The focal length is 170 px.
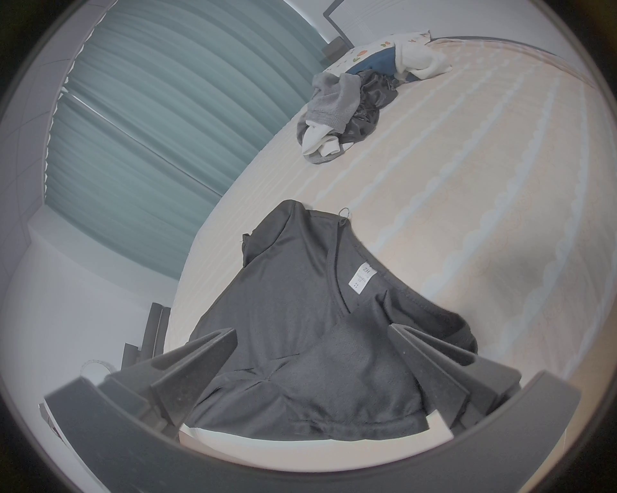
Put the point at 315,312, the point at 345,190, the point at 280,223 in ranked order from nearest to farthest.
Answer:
the point at 315,312
the point at 345,190
the point at 280,223

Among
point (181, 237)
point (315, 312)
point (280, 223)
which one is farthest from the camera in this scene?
point (181, 237)

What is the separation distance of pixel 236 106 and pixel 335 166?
1.361m

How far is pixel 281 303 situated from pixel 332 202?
18.1cm

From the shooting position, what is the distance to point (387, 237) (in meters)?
0.179

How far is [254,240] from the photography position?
12.68 inches

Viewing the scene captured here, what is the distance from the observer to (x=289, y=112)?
1.184 meters

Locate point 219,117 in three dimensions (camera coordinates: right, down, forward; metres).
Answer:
(-0.719, -1.051, 1.051)

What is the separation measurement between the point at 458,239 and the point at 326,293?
0.504 ft

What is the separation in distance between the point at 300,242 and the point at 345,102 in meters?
0.281

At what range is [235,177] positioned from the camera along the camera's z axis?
1437 millimetres

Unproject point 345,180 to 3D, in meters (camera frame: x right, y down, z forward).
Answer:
(0.065, -0.113, 0.272)

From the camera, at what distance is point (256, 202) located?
52.3cm

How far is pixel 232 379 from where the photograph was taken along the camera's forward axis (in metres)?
0.211

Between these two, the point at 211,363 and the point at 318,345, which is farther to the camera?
the point at 318,345

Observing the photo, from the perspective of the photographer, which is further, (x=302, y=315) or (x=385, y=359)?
(x=302, y=315)

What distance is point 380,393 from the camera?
10.5 cm

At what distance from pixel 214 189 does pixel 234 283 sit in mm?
1464

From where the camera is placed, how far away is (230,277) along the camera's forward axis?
40.7 centimetres

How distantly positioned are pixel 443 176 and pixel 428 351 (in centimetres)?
19.7

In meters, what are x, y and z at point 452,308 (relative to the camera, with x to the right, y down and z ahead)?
(0.119, 0.051, 0.105)

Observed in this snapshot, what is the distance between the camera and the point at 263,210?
1.495ft

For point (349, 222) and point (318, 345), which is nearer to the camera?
point (318, 345)
